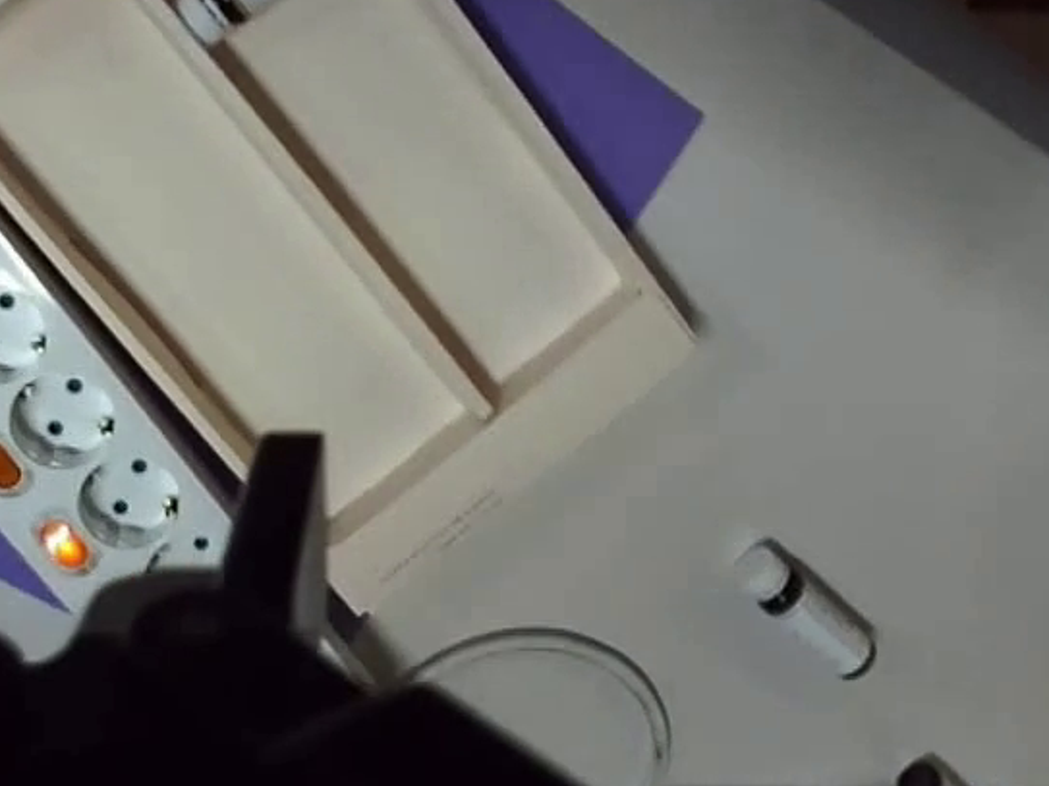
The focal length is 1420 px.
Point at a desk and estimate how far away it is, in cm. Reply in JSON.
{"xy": [847, 329], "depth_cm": 65.4}
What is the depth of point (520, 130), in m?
0.588
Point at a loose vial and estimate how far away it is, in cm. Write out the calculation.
Location: (806, 613)
Edges: (742, 548), (869, 666)
Span in pixels = √((869 - 742)² + (666 - 548)²) = 173 px
Real span ≈ 8.8 cm
Depth = focal length × real span / span in pixels = 1420 × 8.8 / 173 = 72.2 cm
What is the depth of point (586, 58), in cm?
59.4
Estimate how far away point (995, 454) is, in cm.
68.9
